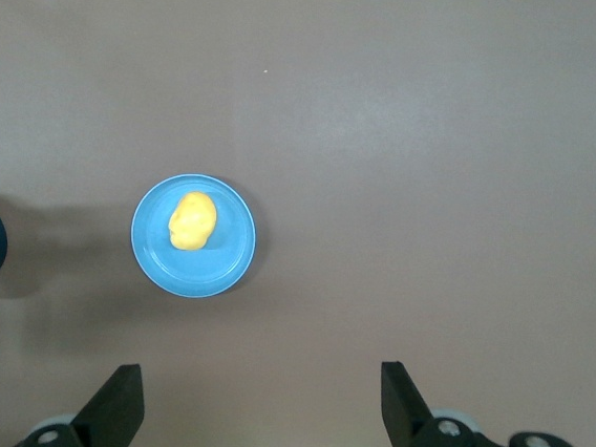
> How far is the potato at <192, 220> from where the picture was taken in mm? Format: JSON
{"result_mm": 596}
> Find the real distance, not the image one, between the potato at <192, 220> and the surface at <247, 145>. (Unit: mm) Format: JSON
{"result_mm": 150}
> What's the as-the-crow-flies distance from the surface at <156, 359> to the surface at <228, 298> in mm? Format: JSON
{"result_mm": 168}
> How far from the camera would you say the surface at <269, 279> is in mm? Format: JSON
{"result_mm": 676}
> Straight-line distance, the surface at <352, 21> to the surface at <269, 279> in mm? Format: JSON
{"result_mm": 428}
